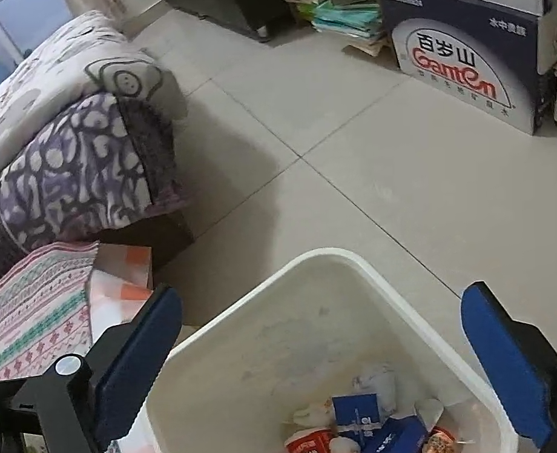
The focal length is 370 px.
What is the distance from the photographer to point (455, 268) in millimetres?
502

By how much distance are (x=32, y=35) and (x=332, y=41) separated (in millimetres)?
2179

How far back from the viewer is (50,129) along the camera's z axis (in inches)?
20.43

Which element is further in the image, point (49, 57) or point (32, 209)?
point (49, 57)

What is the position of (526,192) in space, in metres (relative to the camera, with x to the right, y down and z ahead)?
(0.397, -0.047, 0.505)

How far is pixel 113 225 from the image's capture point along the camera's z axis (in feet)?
1.712

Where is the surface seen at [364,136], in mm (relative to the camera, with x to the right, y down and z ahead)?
(173, -182, 726)

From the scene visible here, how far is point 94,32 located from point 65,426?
1.074 metres

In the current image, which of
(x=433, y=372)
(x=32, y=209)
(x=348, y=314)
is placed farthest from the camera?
(x=32, y=209)

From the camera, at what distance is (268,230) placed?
27.35 inches

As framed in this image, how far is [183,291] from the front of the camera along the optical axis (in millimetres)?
698

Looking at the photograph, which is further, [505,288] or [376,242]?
[376,242]

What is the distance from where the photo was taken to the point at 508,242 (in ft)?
1.582

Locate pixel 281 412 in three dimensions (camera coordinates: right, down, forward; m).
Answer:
(-0.002, 0.234, 0.431)

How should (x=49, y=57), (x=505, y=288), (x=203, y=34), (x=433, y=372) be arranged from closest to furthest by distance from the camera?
(x=433, y=372) < (x=505, y=288) < (x=49, y=57) < (x=203, y=34)

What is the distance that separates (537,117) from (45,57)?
4.579 ft

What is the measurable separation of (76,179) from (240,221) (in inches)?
13.17

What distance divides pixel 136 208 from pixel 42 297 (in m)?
0.199

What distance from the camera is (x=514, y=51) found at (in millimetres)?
455

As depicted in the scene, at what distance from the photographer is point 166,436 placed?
26.6 cm

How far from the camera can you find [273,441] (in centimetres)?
41.5

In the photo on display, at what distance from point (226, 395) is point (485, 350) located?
1.022 ft

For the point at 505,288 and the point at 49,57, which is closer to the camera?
the point at 505,288
